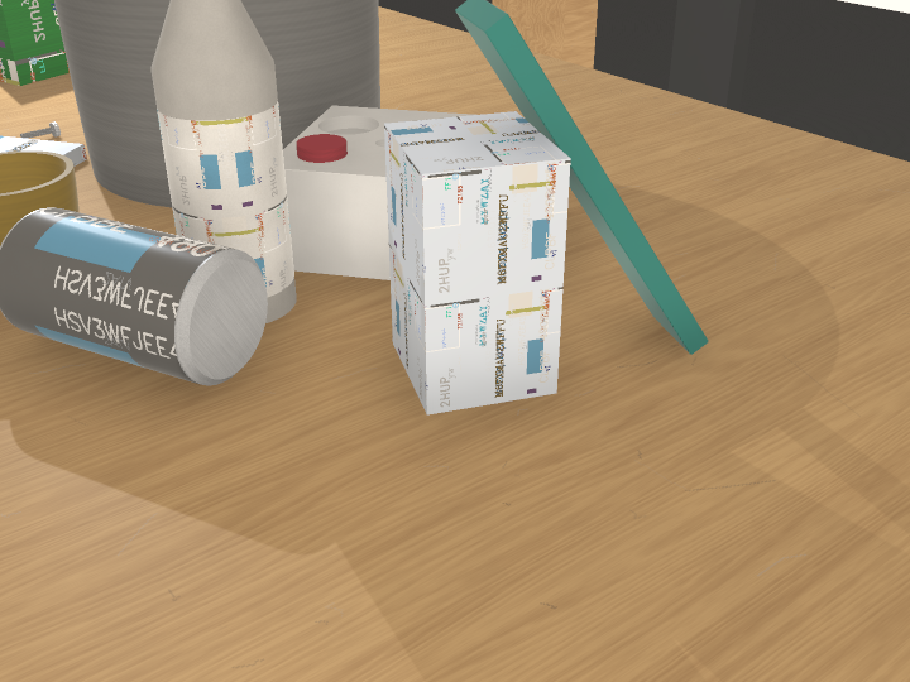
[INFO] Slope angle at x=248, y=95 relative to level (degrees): 90
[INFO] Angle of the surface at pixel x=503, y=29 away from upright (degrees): 0
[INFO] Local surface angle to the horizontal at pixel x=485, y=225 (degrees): 90
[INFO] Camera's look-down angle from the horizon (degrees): 30
